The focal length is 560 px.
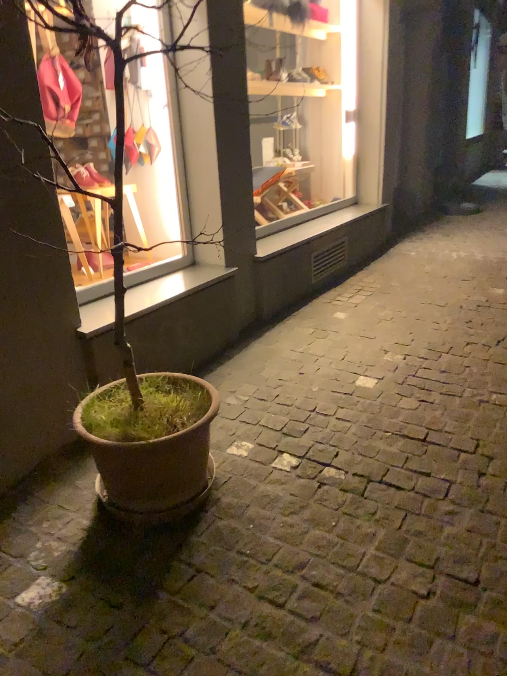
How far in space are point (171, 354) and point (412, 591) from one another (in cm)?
159

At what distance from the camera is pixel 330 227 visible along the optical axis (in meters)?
4.33

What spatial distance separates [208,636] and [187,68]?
8.39 feet

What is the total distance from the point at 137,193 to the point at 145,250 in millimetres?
350

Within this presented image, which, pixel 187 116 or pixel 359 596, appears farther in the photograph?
pixel 187 116

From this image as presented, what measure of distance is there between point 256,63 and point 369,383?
2805 millimetres

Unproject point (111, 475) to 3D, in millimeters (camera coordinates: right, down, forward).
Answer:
(-457, 468, 1810)

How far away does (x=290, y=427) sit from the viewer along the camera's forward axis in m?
2.39

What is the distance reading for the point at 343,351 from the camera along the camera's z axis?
3070 mm

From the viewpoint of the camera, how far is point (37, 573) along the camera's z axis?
1.70m

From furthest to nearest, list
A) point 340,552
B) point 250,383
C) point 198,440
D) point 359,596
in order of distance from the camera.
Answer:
point 250,383 → point 198,440 → point 340,552 → point 359,596

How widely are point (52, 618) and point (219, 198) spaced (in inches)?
86.4

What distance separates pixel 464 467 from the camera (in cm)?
210

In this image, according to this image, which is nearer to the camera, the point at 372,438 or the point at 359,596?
the point at 359,596

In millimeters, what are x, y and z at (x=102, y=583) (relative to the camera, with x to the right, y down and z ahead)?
(-439, 744, 1645)

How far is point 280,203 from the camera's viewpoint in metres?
4.47

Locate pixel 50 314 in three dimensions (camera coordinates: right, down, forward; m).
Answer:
(-0.79, -0.06, 2.18)

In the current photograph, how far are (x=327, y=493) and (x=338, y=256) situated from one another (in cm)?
269

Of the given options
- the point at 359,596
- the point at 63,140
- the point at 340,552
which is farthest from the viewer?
the point at 63,140

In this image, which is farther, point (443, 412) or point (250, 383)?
point (250, 383)

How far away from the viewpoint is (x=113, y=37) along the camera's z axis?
1.41m

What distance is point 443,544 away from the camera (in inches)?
68.7

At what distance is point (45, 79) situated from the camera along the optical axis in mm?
2852
